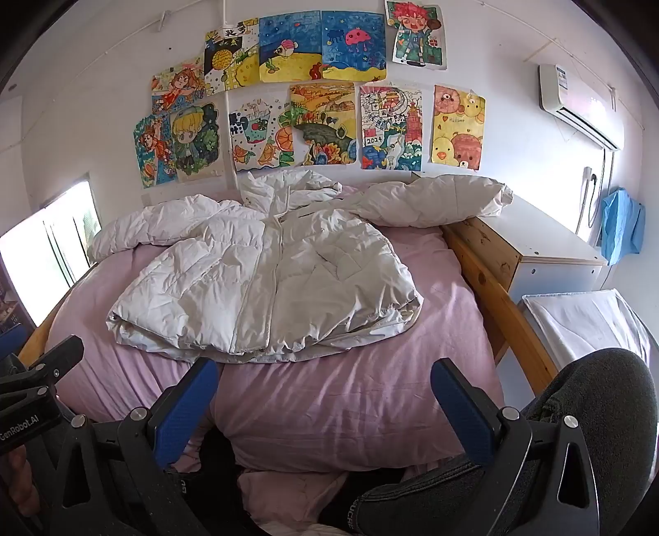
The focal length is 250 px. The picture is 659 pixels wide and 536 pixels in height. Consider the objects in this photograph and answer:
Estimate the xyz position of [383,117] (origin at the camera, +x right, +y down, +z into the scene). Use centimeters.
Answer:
(22.0, -61.7, 88.9)

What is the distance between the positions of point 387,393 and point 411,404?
0.035 meters

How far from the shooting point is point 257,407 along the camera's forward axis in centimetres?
29.2

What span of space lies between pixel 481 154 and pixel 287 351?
3.654 feet

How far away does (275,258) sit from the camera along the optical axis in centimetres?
49.5

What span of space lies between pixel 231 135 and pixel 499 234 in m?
1.085

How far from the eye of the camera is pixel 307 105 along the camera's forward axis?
890 mm

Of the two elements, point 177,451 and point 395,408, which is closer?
point 177,451

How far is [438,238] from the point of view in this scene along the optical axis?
0.585m

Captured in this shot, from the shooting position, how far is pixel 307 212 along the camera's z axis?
2.199 ft

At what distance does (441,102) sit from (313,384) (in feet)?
3.607

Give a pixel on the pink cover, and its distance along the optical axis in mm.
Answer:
(350, 392), 293 mm

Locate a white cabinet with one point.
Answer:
[548,248]

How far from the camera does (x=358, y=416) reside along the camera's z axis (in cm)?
28.0

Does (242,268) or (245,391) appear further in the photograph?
(242,268)

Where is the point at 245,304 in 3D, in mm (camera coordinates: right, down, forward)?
(-134, 56, 384)

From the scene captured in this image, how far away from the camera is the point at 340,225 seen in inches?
21.48

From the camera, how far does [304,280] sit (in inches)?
16.89

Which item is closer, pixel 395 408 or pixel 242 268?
pixel 395 408
